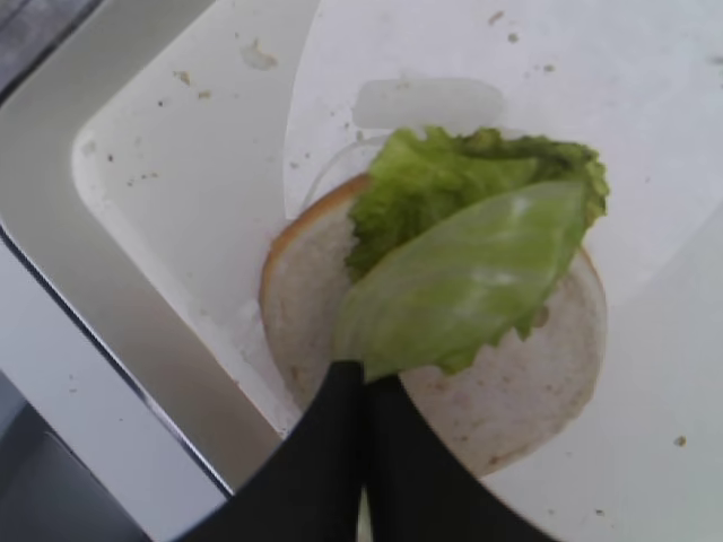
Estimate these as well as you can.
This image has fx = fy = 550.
1. Does the light green lettuce leaf at (475, 272) lie beyond 50 millimetres of the camera? Yes or no?
Yes.
2. Does point (568, 438) lie beyond 98 millimetres of the camera? Yes or no?
Yes.
3. Does the tray at (125, 306) lie beyond 350 millimetres of the camera? Yes or no?
No.
4. Does point (191, 234) lie beyond 80 millimetres of the camera? Yes or no?
Yes.
